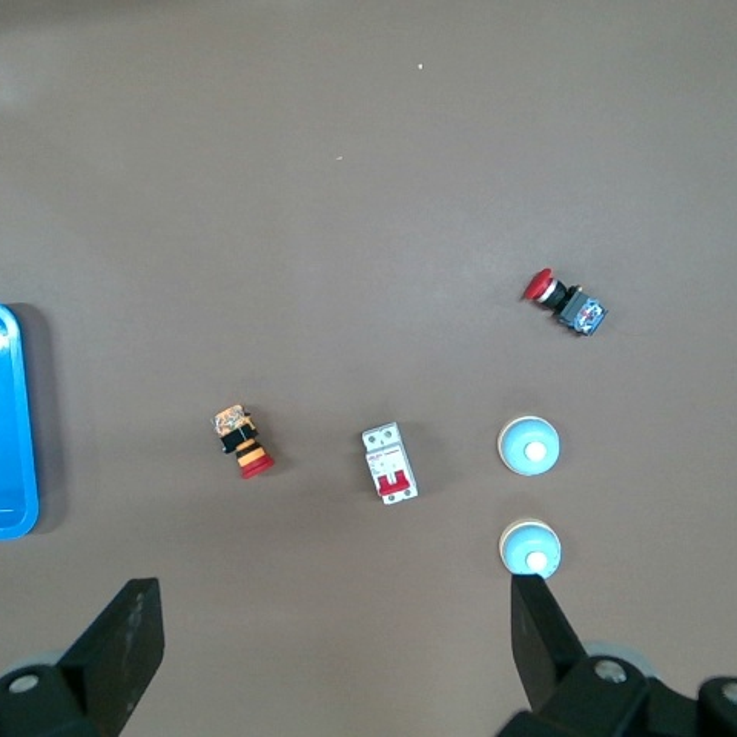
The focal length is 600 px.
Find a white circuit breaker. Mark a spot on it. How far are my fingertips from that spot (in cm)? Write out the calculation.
Where the fingertips would meet: pixel (335, 587), depth ≈ 16.4 cm
White circuit breaker: pixel (387, 456), depth ≈ 58.7 cm
Ahead = object depth - fingertip depth = 58.7 - 16.4 = 42.3 cm
Right of the fingertips ≈ 2.3 cm
Down from the fingertips ≈ 2.5 cm
Straight-line distance = sqrt(ahead^2 + right^2 + down^2) = sqrt(42.3^2 + 2.3^2 + 2.5^2) = 42.4 cm
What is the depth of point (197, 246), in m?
0.649
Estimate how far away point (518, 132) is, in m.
0.622
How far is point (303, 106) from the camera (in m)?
0.633
